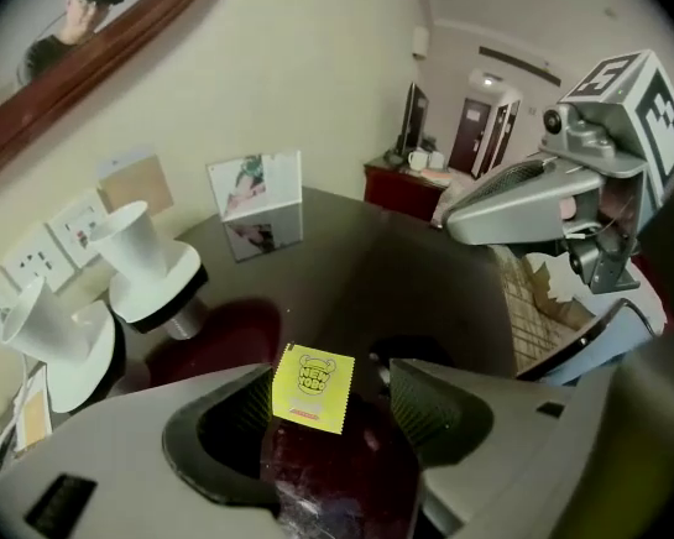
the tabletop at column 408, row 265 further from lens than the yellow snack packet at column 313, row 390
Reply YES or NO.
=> YES
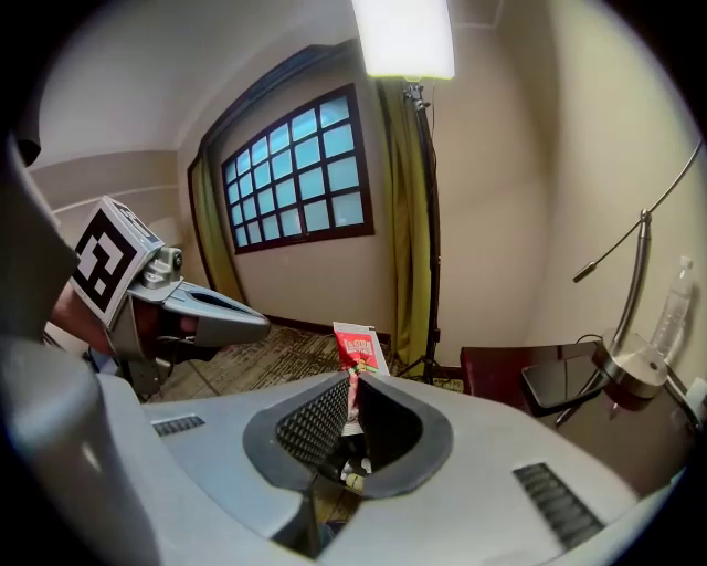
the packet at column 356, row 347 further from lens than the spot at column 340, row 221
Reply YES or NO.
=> NO
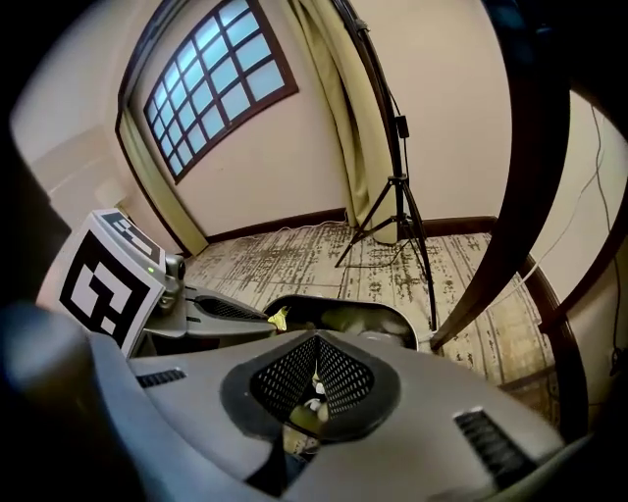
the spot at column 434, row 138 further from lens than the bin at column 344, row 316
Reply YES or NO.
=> YES
